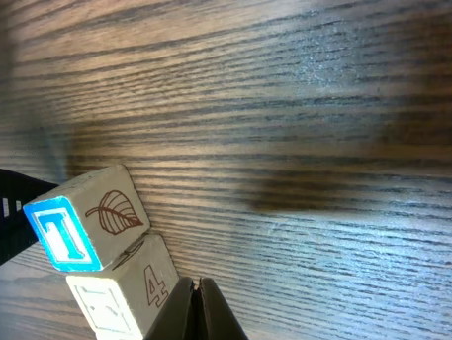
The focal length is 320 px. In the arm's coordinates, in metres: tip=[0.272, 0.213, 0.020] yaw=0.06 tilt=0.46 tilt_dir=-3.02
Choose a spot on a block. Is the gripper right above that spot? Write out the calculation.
Block: pixel (89, 219)
Going straight down, the gripper lands at: (232, 237)
Error right in the picture ≈ -0.043 m
Error up in the picture ≈ 0.011 m
Picture right, in the arm's axes = (cos(yaw), sin(yaw)) = (cos(0.06), sin(0.06)) = (0.998, 0.060)
Picture up, in the arm's axes = (-sin(yaw), cos(yaw)) = (-0.060, 0.998)
Move = error right × picture right + error up × picture up = -0.043 × (0.998, 0.060) + 0.011 × (-0.060, 0.998) = (-0.044, 0.008) m
Goal = tip + move = (0.272, 0.213) + (-0.044, 0.008) = (0.228, 0.221) m
Length of the move = √((-0.044)² + 0.008²) = 0.045 m
Lined up (within 0.02 m)? 0.045 ≥ 0.02, so no
